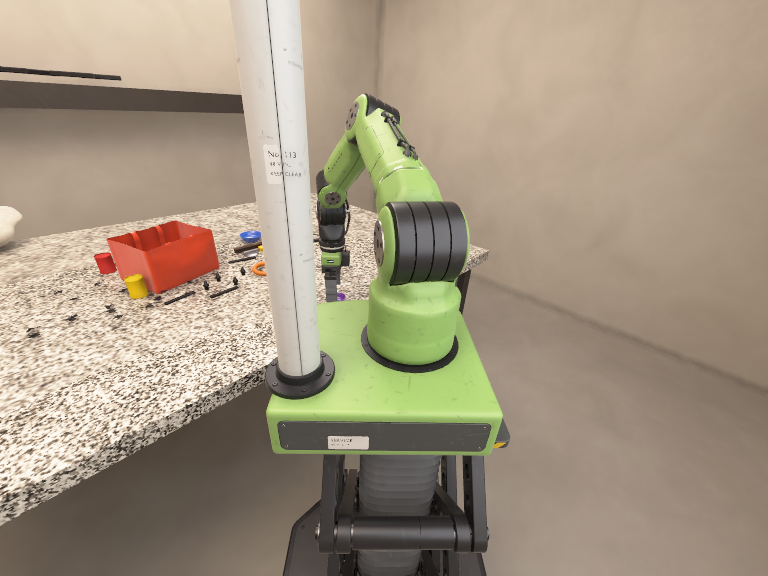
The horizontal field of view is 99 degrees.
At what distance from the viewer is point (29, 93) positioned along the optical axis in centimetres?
141.0

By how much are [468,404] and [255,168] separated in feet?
1.146

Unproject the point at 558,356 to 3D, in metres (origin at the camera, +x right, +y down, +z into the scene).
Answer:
(1.067, 0.419, 2.014)

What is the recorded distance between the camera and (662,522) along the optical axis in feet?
3.970

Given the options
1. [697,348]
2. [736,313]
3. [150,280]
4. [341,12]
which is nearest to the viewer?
[150,280]

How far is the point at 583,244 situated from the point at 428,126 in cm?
152.7

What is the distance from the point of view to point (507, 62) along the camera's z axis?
7.191 ft

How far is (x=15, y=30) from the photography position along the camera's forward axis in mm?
1456

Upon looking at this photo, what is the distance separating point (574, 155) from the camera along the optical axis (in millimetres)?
2099

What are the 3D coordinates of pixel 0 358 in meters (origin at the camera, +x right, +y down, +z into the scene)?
(-0.857, 0.158, 0.736)

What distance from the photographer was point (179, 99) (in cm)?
179.0

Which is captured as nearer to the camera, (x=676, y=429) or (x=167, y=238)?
(x=167, y=238)

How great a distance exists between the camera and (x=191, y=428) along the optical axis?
4.767 ft

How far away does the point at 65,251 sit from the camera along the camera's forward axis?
1.233m

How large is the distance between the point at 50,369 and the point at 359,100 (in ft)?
2.825

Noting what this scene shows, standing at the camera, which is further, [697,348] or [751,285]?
[697,348]

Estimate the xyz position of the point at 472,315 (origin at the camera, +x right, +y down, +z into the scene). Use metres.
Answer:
(0.636, 0.198, 2.369)

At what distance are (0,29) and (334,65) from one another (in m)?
1.841

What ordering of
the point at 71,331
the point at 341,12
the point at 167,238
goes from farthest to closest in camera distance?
the point at 341,12
the point at 167,238
the point at 71,331

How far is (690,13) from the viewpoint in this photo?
1.586m

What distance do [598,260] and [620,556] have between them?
1.662 m

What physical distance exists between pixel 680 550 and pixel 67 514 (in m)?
2.115

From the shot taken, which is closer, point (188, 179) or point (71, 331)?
point (71, 331)
